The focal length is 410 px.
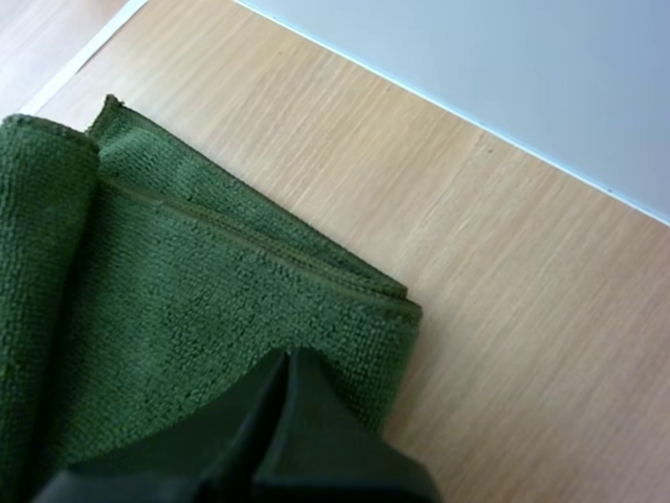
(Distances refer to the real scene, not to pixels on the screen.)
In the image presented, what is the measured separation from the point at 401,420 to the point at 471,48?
0.141m

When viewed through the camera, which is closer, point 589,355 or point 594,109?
point 589,355

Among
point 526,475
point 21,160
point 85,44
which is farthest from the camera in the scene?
point 85,44

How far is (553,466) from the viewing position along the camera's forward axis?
4.28 inches

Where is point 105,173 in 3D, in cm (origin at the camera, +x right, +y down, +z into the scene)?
(-9.7, -3.4, 16.7)

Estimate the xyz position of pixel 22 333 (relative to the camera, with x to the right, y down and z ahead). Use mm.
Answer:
(-104, 26, 131)

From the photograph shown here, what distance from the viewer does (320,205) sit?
15.4 centimetres

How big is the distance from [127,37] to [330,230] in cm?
17.1

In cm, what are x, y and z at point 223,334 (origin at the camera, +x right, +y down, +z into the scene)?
(-3.8, 2.6, 13.2)

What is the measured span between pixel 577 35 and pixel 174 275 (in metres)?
0.172

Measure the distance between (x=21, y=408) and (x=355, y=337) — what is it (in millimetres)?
114

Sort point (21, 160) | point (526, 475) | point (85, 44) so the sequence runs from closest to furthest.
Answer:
1. point (526, 475)
2. point (21, 160)
3. point (85, 44)

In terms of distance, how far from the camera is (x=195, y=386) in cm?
13.0

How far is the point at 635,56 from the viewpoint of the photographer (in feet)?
0.462

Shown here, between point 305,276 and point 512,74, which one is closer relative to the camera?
point 305,276

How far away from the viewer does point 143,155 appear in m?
0.167

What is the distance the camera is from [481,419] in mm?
117

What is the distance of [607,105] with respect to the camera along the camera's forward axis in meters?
0.138

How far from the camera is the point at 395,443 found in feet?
0.393

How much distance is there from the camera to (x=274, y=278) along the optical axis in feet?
0.435

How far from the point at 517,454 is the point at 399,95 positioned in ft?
0.431

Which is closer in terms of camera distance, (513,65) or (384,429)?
(384,429)

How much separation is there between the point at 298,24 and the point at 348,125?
2.55 inches
